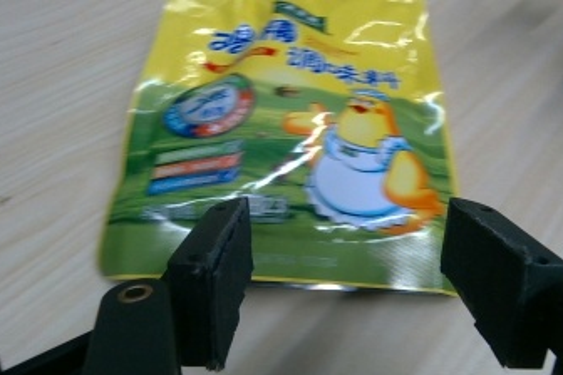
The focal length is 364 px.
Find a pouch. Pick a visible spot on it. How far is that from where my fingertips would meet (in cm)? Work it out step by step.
Where the fingertips would meet: at (349, 221), depth ≈ 11.2 cm
Pouch: at (297, 143), depth ≈ 15.2 cm
Forward = object depth - fingertip depth = 15.2 - 11.2 = 4.0 cm
Right of the fingertips ≈ -1.8 cm
Down from the fingertips ≈ -3.0 cm
Straight-line distance = √(forward² + right² + down²) = √(4.0² + (-1.8)² + (-3.0)²) = 5.3 cm
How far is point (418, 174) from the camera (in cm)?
15.6
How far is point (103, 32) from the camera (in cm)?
21.2
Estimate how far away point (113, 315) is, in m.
0.060
